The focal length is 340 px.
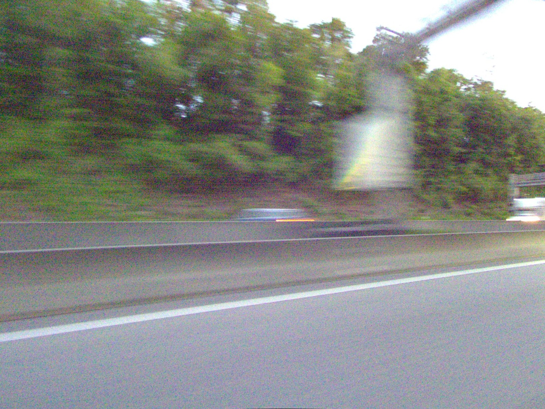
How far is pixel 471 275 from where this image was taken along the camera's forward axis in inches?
289

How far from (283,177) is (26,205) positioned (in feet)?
84.9

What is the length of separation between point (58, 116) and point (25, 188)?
9071 millimetres

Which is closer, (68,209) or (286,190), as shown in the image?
(68,209)

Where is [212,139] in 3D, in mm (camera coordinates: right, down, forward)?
(-6695, -6945, 37705)

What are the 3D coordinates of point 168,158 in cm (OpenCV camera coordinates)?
(-929, -399, 3058)

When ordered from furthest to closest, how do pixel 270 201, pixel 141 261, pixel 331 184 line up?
pixel 331 184 → pixel 270 201 → pixel 141 261

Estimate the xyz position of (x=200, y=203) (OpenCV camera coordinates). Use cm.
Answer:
(-669, -12, 3142)

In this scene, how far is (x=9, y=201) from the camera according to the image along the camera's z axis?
973 inches

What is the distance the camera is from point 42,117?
32.1 metres

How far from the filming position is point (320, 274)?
671 centimetres

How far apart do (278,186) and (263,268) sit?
33.2 meters

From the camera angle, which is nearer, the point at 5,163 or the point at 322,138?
the point at 5,163

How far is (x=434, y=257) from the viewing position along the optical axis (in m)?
8.44

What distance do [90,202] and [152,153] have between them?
23.6ft

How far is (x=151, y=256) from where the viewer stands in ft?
17.5

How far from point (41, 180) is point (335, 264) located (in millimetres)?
28032

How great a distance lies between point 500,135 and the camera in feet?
215

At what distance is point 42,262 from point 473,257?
9875mm

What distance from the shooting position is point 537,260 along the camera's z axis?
9696mm

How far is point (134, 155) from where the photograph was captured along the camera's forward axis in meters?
30.1

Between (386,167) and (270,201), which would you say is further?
(270,201)

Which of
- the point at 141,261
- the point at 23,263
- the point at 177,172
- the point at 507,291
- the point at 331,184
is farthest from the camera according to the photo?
the point at 331,184
